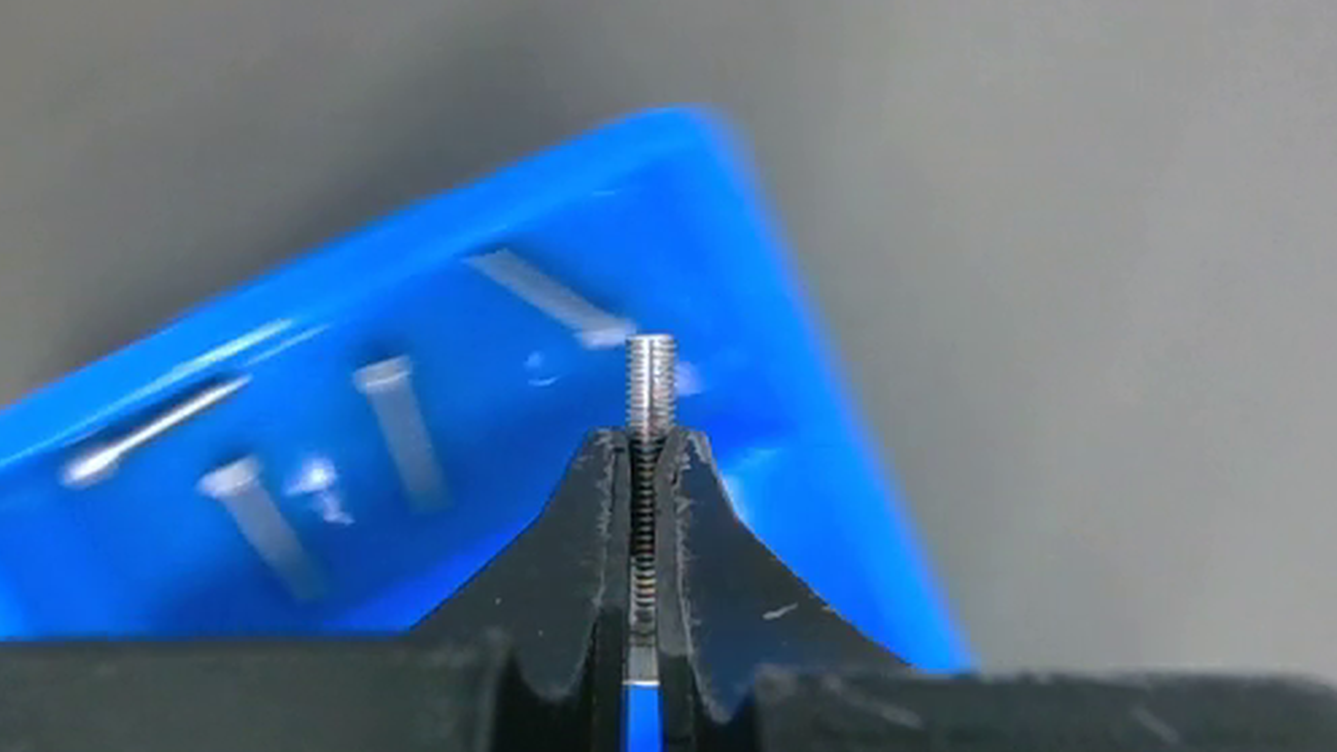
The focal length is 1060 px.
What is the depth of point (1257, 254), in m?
0.381
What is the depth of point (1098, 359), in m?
0.368
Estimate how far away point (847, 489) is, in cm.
26.1
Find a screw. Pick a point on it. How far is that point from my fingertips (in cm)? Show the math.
Where the fingertips would meet: at (645, 455), depth ≈ 14.9 cm
Screw: at (238, 486), depth ≈ 30.5 cm
Ahead = object depth - fingertip depth = 30.5 - 14.9 = 15.6 cm
Right of the fingertips ≈ -11.7 cm
Down from the fingertips ≈ 2.9 cm
Straight-line distance = √(ahead² + right² + down²) = √(15.6² + (-11.7)² + 2.9²) = 19.7 cm
